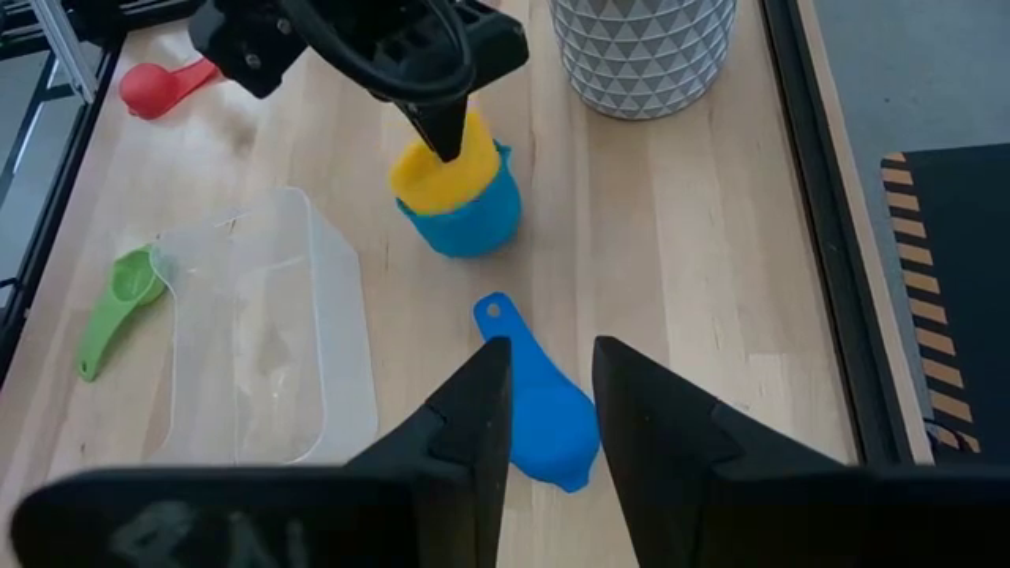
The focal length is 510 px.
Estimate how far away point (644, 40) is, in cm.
32.9
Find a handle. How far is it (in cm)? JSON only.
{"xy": [111, 313], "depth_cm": 45.5}
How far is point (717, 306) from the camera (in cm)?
34.1
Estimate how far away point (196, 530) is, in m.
0.04
